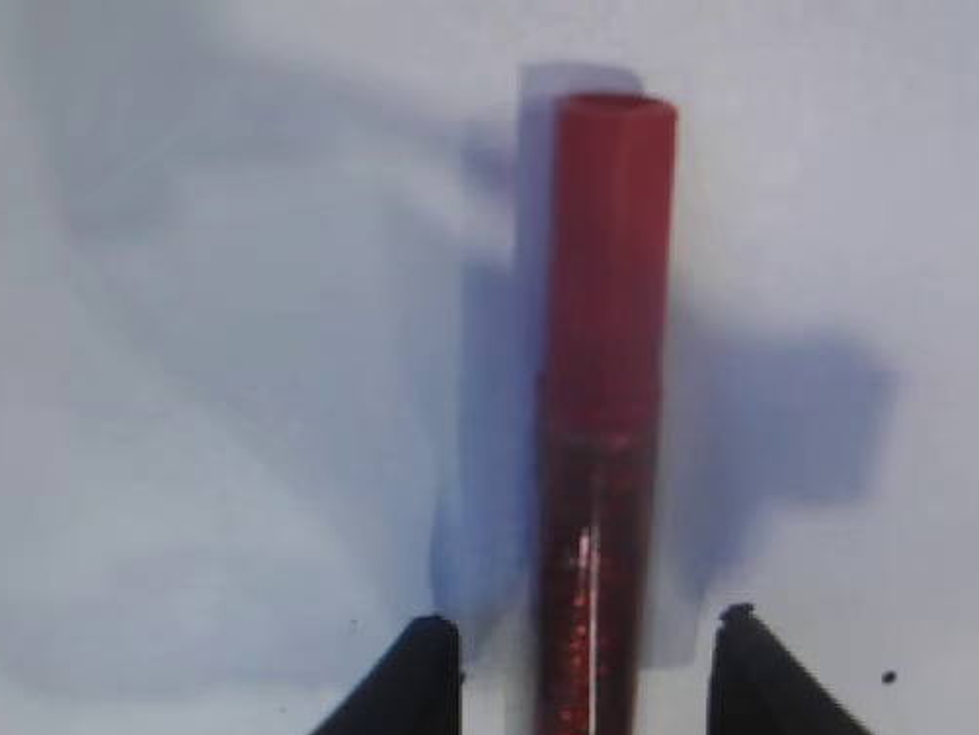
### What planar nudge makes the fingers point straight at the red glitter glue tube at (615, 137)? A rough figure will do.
Right by 0.00 m, up by 0.07 m.

